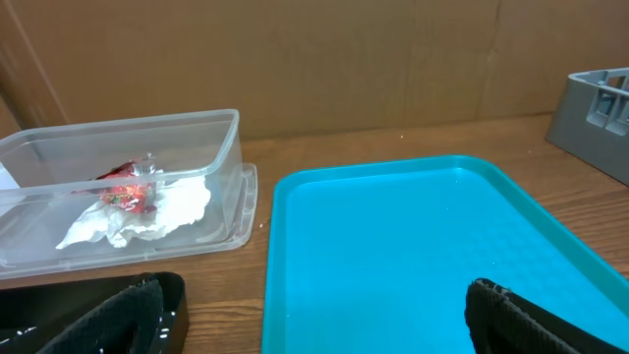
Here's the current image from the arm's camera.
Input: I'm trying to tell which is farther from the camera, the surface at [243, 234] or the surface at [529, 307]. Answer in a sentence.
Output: Seen from the camera, of the surface at [243, 234] and the surface at [529, 307] the further one is the surface at [243, 234].
